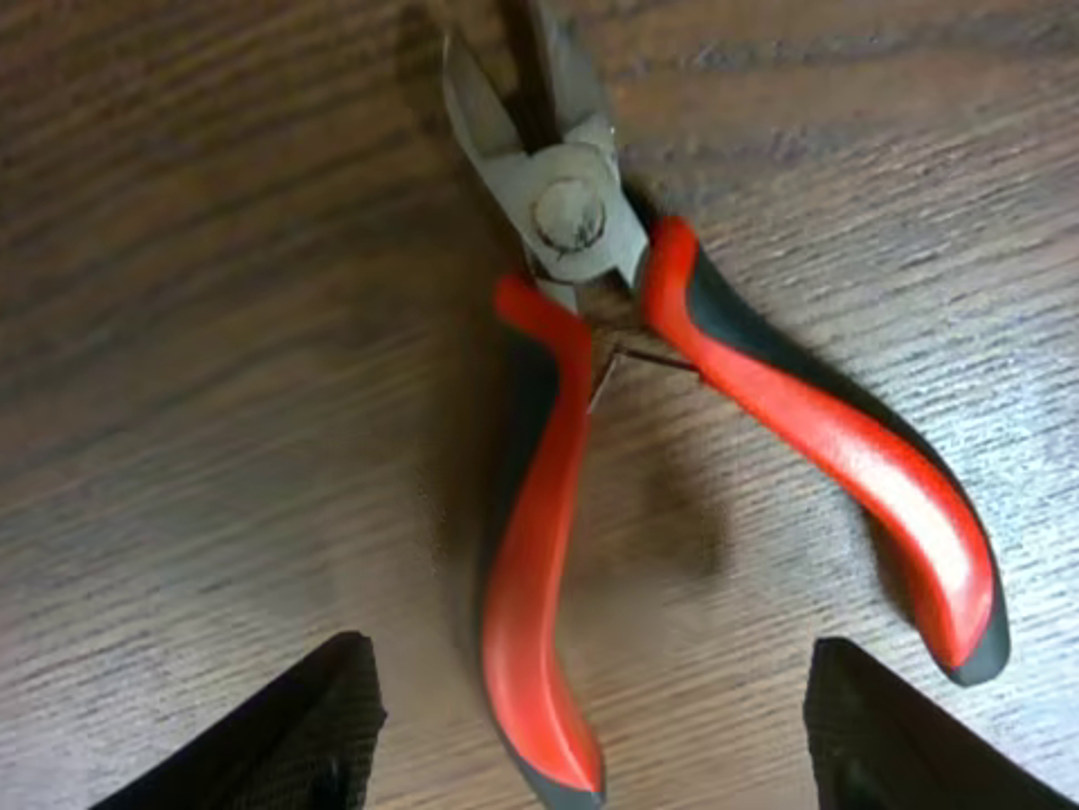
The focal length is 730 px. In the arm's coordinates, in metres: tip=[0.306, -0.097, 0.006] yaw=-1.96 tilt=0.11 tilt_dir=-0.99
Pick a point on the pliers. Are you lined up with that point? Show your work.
Pliers: at (554, 187)
Spot straight below the gripper: (577, 596)
Gap right in the picture ≈ -0.003 m
Gap up in the picture ≈ 0.059 m
Picture right, in the arm's axes = (cos(yaw), sin(yaw)) = (cos(-1.96), sin(-1.96)) = (-0.379, -0.925)
Picture up, in the arm's axes = (-sin(yaw), cos(yaw)) = (0.925, -0.379)
Move = gap right · picture right + gap up · picture up = -0.003 · (-0.379, -0.925) + 0.059 · (0.925, -0.379) = (0.056, -0.020) m
New position = tip + move = (0.306, -0.097) + (0.056, -0.020) = (0.362, -0.117) m
Length of the move = √(0.056² + (-0.020)²) = 0.059 m
Lined up (within 0.02 m)? 0.059 ≥ 0.02, so no
